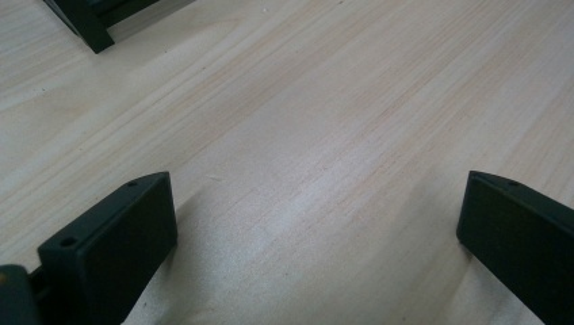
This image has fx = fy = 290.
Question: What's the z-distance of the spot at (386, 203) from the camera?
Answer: 0.139 m.

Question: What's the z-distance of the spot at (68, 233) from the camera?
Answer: 0.063 m.

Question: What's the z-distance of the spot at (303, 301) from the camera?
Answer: 0.119 m.

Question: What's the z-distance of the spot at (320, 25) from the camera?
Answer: 0.194 m.

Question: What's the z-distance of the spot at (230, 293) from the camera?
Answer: 0.119 m.

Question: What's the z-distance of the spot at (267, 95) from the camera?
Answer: 0.166 m.

